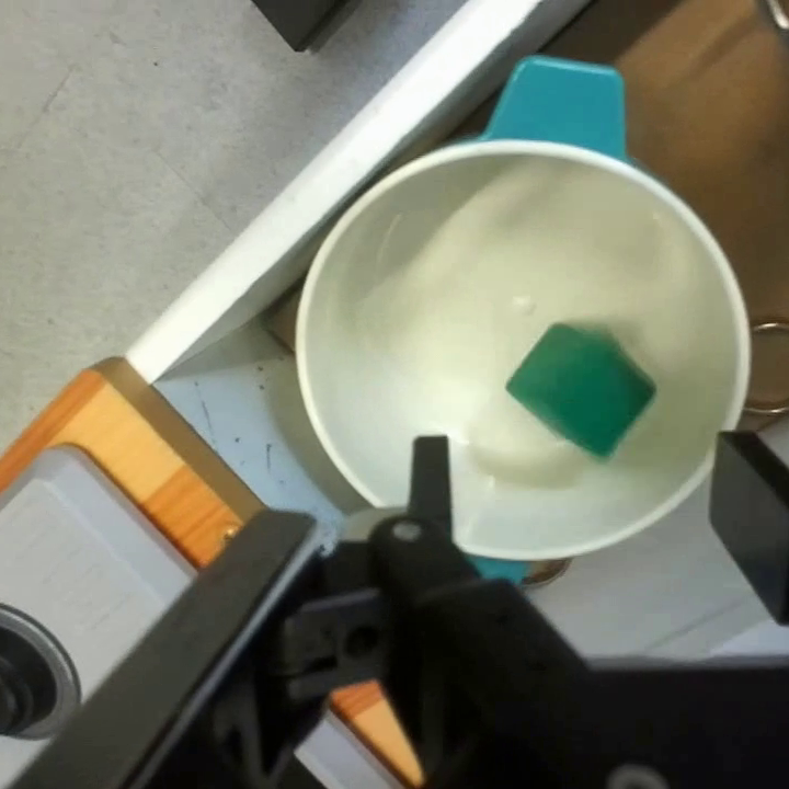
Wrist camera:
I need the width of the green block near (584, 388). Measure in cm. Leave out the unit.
4.1
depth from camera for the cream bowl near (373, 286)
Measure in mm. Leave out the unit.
259
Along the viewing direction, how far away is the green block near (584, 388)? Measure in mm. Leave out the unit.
258
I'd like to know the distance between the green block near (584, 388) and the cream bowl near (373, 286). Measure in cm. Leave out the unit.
7.6
